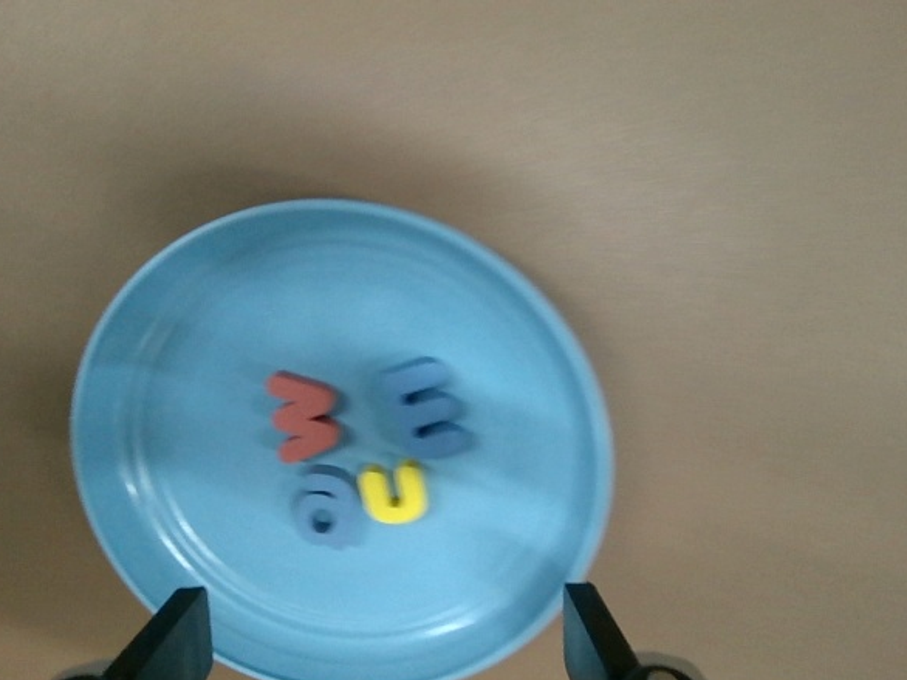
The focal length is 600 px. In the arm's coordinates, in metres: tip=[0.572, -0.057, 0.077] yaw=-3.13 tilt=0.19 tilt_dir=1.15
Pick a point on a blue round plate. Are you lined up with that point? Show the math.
Blue round plate: at (161, 355)
Going straight down, the gripper lands at: (411, 479)
Gap right in the image ≈ -0.093 m
Gap up in the image ≈ 0.048 m
Image right, in the arm's axes = (cos(yaw), sin(yaw)) = (cos(-3.13), sin(-3.13)) = (-1.000, -0.012)
Image up, in the arm's axes = (-sin(yaw), cos(yaw)) = (0.012, -1.000)
Move = gap right · image right + gap up · image up = -0.093 · (-1.000, -0.012) + 0.048 · (0.012, -1.000) = (0.094, -0.047) m
Goal = tip + move = (0.572, -0.057) + (0.094, -0.047) = (0.666, -0.104) m
Distance to move = √(0.094² + (-0.047)²) = 0.105 m
Lined up (within 0.02 m)? 0.105 ≥ 0.02, so no
